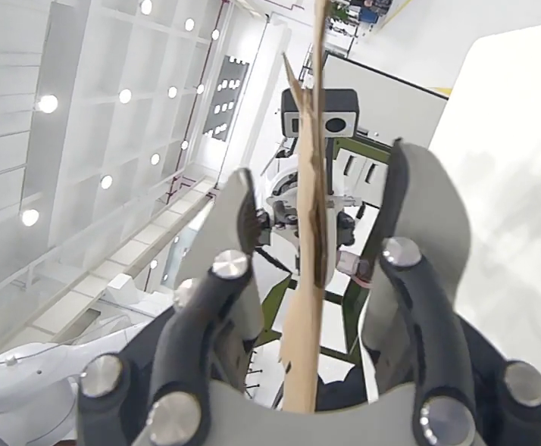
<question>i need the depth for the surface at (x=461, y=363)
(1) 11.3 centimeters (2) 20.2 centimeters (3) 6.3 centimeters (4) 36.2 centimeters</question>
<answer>3</answer>
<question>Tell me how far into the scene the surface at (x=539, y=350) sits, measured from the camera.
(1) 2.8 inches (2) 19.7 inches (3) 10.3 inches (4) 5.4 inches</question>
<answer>3</answer>
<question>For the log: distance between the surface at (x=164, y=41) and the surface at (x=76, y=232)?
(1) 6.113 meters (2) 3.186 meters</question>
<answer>2</answer>
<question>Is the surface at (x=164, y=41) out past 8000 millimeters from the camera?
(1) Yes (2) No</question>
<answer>2</answer>
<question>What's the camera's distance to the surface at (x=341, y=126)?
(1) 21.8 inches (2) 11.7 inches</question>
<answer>2</answer>
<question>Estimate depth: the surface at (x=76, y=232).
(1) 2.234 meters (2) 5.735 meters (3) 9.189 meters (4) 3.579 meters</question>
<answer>2</answer>
